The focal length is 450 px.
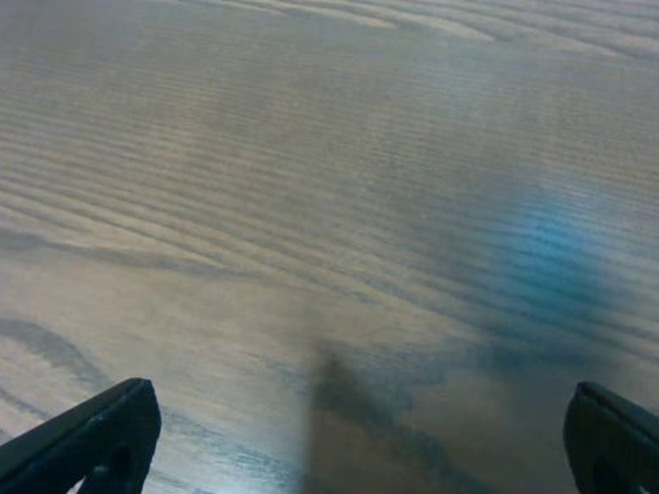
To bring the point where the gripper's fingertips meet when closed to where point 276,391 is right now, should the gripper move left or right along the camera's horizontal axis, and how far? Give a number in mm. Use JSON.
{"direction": "left", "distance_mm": 26}

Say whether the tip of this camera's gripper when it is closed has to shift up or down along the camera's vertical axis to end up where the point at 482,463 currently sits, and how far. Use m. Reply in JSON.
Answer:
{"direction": "down", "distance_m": 0.045}

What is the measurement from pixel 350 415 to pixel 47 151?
226 mm

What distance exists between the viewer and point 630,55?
242 mm

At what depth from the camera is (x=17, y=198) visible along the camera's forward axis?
0.250 meters

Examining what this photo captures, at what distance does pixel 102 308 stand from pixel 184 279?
39 millimetres

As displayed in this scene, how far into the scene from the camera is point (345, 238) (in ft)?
0.692

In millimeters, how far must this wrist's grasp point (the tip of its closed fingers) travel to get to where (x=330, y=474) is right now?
86

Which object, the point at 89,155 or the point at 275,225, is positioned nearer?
the point at 275,225

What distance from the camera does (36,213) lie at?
0.243 metres

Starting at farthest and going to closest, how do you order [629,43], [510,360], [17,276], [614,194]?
1. [629,43]
2. [17,276]
3. [614,194]
4. [510,360]

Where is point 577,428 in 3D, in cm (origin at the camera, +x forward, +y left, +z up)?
(8.8, -5.1, -3.8)

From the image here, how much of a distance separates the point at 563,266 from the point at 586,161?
0.062m

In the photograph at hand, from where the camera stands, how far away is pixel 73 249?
22.9 centimetres

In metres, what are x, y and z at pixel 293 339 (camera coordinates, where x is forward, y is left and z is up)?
(0.191, 0.015, -0.039)

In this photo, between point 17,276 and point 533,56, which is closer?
point 17,276

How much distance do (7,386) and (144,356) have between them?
0.199 feet

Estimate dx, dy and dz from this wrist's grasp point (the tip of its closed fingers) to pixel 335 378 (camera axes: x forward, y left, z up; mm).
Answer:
(86, 2, -19)

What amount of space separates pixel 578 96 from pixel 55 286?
0.284 metres

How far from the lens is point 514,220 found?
203mm

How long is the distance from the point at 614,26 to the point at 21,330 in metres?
0.357

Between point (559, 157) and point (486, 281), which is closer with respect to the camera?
point (486, 281)

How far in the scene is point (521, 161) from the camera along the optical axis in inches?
8.57

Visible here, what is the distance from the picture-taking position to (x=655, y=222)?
0.632 ft

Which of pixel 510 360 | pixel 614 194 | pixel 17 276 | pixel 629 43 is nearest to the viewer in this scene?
pixel 510 360

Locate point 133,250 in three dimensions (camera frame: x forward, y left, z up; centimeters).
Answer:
(22.4, 9.5, -0.2)

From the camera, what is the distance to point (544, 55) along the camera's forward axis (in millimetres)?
250
